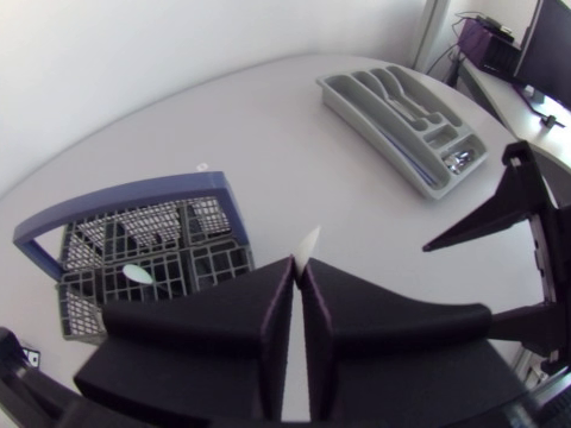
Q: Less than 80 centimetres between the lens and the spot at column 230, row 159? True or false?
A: True
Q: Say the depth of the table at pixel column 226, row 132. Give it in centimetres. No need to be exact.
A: 50 centimetres
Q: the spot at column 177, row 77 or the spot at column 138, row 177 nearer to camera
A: The spot at column 138, row 177
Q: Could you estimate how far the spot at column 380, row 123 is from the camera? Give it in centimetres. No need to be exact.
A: 54 centimetres
